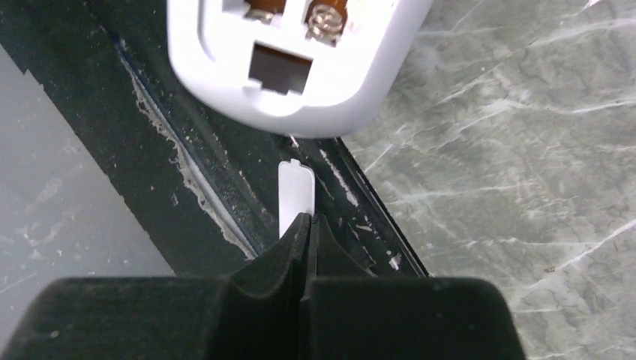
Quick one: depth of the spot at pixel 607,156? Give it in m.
0.124 m
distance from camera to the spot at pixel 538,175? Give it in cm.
13.2 cm
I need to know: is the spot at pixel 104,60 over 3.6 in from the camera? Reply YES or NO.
YES
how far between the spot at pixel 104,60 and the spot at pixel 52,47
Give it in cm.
3.5 cm
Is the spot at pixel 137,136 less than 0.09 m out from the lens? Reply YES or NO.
NO
